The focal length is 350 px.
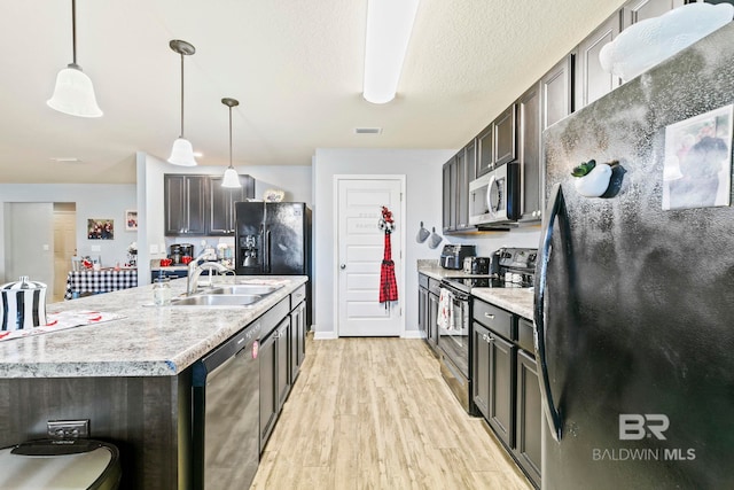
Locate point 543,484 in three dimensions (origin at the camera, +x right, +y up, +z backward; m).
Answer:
(0.56, -0.77, -1.11)

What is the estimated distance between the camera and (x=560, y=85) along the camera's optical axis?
1951mm

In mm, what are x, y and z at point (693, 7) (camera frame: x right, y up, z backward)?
(718, 522, -763)

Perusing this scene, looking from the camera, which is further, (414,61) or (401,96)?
(401,96)

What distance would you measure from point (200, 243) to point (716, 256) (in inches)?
237

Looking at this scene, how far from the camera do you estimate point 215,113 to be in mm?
3320

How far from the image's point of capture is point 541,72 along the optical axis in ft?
8.20

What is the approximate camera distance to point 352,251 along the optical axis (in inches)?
178

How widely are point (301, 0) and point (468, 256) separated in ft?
9.96

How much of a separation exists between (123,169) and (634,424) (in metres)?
6.99

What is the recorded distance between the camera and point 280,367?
2285 millimetres

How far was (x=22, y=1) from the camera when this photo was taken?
1.80m

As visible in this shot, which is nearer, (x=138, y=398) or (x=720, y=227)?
(x=720, y=227)

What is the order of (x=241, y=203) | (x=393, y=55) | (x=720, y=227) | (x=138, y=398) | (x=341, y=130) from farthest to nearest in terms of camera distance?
1. (x=241, y=203)
2. (x=341, y=130)
3. (x=393, y=55)
4. (x=138, y=398)
5. (x=720, y=227)

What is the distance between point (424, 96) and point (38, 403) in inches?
116

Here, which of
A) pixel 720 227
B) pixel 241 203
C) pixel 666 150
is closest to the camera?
pixel 720 227

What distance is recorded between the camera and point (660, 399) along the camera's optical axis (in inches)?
26.7

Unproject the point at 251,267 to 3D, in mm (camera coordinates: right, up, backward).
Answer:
(-1494, -297, -4496)

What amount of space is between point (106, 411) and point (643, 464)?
4.34 feet

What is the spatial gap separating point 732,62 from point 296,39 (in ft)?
6.86

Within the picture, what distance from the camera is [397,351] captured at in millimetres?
3916

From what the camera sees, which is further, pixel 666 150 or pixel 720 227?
pixel 666 150

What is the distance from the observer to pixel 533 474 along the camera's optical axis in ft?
5.24
